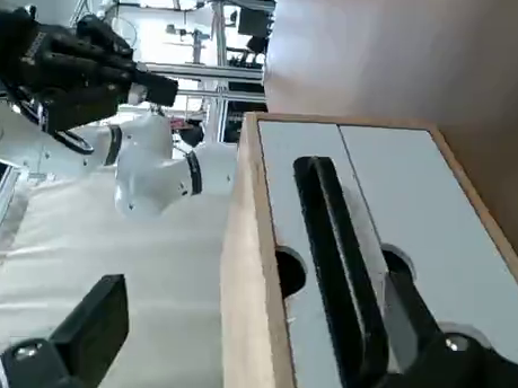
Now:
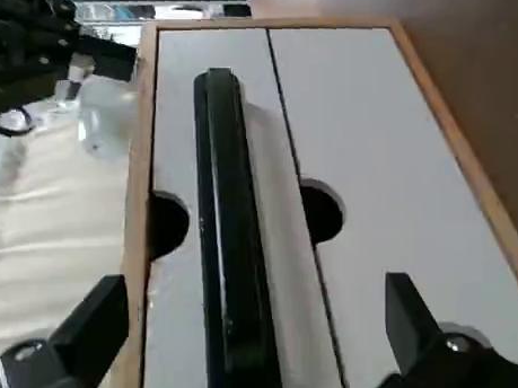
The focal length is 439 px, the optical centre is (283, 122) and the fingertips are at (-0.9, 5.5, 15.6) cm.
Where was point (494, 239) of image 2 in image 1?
[517, 286]
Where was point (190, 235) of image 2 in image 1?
[308, 279]
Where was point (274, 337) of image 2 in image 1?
[387, 342]
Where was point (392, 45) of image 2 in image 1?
[432, 145]
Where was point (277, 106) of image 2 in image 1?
[355, 187]
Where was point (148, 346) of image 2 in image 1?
[294, 356]
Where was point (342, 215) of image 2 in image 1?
[411, 270]
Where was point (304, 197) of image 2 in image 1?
[384, 254]
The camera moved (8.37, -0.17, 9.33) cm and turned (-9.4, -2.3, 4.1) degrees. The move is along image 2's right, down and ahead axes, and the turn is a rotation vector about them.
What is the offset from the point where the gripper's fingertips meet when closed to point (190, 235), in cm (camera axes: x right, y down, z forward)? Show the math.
Same point in image 1: (308, 279)
Lens distortion: small
Without the rotation = (308, 279) rotated by (9.4, 2.3, -4.1) degrees = (333, 199)
Disparity in x = 333 - 190 = 143 px
Pixels from centre = 333 - 283 = 50 px
Depth = (focal length * move right - pixels from centre * move ahead) / disparity = (439 * 8.37 - 50 * 9.33) / 143 = (3674.43 - 466.5) / 143 = 3207.93 / 143 = 22.4 cm
Right of the camera = (x - centre x) * depth / focal length = (190 - 283) * 22.4 / 439 = -4.7 cm
Down from the camera = (y - centre y) * depth / focal length = (235 - 122) * 22.4 / 439 = 5.8 cm
From the fingertips = (right, down, depth) - fingertips = (-4.7, 5.8, 22.4) - (-0.9, 5.5, 15.6) = (-3.8, 0.3, 6.8) cm
Would closing now pinch that exact spot? no
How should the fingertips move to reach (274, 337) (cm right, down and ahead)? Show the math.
Same point in image 1: (387, 342)
Lens distortion: small
Without the rotation = (387, 342) rotated by (9.4, 2.3, -4.1) degrees = (411, 252)
Disparity in x = 411 - 274 = 137 px
Pixels from centre = 411 - 283 = 128 px
Depth = (focal length * move right - pixels from centre * move ahead) / disparity = (439 * 8.37 - 128 * 9.33) / 137 = (3674.43 - 1194.24) / 137 = 2480.19 / 137 = 18.1 cm
Right of the camera = (x - centre x) * depth / focal length = (274 - 283) * 18.1 / 439 = -0.4 cm
Down from the camera = (y - centre y) * depth / focal length = (337 - 122) * 18.1 / 439 = 8.9 cm
From the fingertips = (right, down, depth) - fingertips = (-0.4, 8.9, 18.1) - (-0.9, 5.5, 15.6) = (0.5, 3.4, 2.5) cm
Would closing now pinch that exact spot? no
